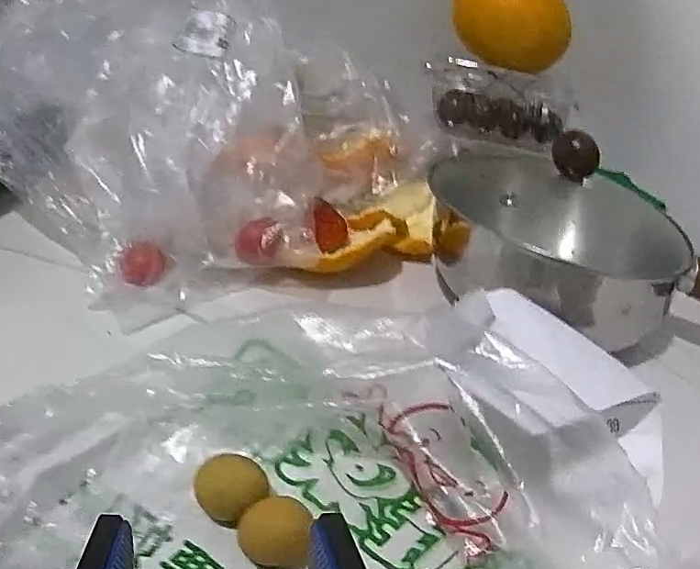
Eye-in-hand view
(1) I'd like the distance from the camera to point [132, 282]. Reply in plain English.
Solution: Roughly 30.8 cm.
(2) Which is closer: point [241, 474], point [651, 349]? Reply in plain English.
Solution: That would be point [241, 474].
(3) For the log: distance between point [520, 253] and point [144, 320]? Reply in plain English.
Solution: Roughly 20.3 cm.
